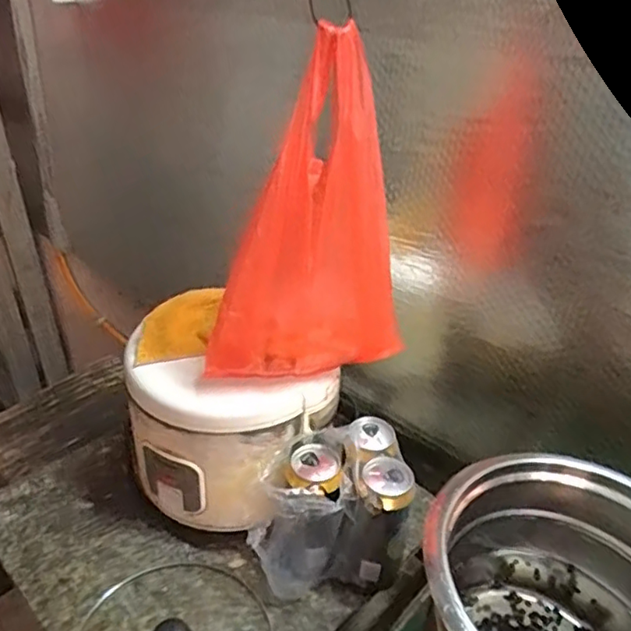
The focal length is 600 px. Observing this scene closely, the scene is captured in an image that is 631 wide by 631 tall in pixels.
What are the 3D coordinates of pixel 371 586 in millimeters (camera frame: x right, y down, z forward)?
(66, 319, 705)

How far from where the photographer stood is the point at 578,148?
609 mm

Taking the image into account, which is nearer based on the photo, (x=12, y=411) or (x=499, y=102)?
(x=499, y=102)

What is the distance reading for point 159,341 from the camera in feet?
2.292

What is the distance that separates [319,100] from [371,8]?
0.252 m

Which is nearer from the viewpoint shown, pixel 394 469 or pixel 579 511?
pixel 579 511

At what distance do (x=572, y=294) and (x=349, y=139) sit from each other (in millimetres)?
319

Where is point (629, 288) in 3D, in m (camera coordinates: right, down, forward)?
(0.327, -0.028, 0.624)

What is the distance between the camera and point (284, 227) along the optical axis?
55.0cm

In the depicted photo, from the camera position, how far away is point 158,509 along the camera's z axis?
0.766 m

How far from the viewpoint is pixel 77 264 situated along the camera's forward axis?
1.439 meters

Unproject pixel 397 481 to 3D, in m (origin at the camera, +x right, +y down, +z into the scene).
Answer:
(0.088, 0.178, 0.642)

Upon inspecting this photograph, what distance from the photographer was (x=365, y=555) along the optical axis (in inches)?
26.90

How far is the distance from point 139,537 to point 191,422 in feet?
0.711

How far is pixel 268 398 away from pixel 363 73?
1.129ft

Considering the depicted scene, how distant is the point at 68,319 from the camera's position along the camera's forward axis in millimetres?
1579

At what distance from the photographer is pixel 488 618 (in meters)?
0.640

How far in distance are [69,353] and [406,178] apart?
1.243 m

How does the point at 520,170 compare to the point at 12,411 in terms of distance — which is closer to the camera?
the point at 520,170

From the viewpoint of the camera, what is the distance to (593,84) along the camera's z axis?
580 mm

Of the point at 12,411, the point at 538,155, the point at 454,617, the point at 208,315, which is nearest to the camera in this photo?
the point at 454,617

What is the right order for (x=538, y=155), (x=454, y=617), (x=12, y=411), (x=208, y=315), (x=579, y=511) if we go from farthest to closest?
1. (x=12, y=411)
2. (x=208, y=315)
3. (x=538, y=155)
4. (x=579, y=511)
5. (x=454, y=617)

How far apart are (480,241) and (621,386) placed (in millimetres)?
229
